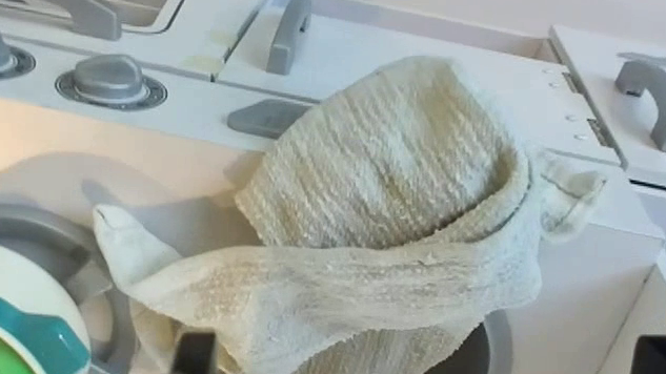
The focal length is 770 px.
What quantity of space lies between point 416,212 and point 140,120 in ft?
0.465

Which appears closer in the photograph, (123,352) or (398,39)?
(123,352)

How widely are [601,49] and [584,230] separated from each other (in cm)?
32.7

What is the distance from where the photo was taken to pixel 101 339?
0.424 m

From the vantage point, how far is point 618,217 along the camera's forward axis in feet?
1.250

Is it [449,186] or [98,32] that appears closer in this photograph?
[449,186]

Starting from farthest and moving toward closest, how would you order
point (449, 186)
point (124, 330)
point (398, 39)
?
point (398, 39), point (124, 330), point (449, 186)

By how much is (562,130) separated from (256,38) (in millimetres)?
205

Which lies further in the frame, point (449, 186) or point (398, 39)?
point (398, 39)

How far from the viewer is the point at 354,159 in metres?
0.341

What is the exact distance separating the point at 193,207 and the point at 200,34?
0.539ft

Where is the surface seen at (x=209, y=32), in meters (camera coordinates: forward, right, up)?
(0.513, -0.081, 0.101)

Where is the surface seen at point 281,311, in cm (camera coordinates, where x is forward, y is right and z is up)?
(35.5, -2.4, -5.8)

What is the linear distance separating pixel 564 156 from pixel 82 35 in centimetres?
29.2

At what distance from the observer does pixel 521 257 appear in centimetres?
33.6

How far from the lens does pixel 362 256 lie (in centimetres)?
33.7

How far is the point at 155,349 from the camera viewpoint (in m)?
0.403

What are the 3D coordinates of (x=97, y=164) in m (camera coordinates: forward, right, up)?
(0.380, -0.118, 0.011)

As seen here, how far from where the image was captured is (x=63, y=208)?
393mm

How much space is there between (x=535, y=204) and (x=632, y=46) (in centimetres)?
40.6

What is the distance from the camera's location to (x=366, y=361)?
1.324 ft

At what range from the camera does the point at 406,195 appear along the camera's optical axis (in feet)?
1.102

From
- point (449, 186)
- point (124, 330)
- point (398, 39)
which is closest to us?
point (449, 186)
